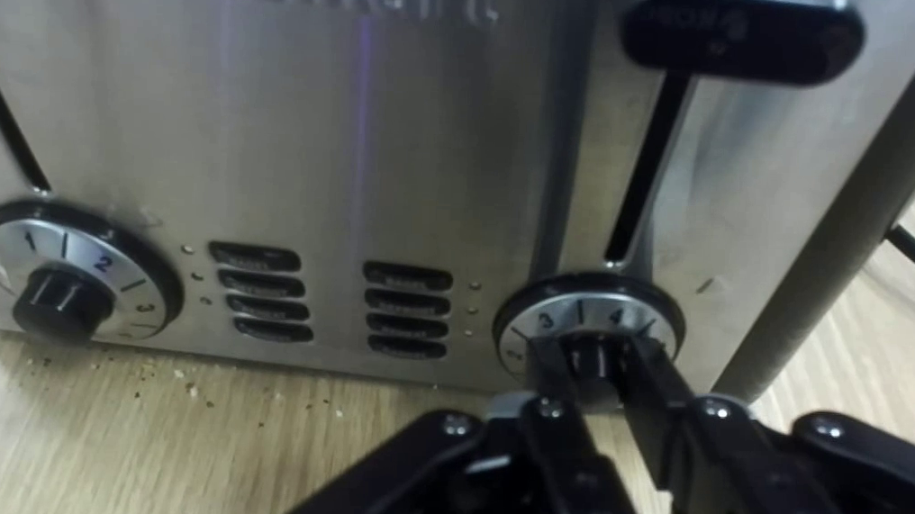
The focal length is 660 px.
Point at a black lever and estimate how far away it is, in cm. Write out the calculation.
Location: (742, 38)
Edge pixels: (619, 30), (864, 42)
Span in pixels = sqrt((864 - 619)**2 + (42 - 30)**2) = 245 px
Physical span ~ 3.2 cm
Distance from the camera = focal length * physical span / span in pixels = 660 * 3.2 / 245 = 8.6 cm
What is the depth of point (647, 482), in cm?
20.8
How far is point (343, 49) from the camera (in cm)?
12.2
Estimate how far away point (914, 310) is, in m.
0.263
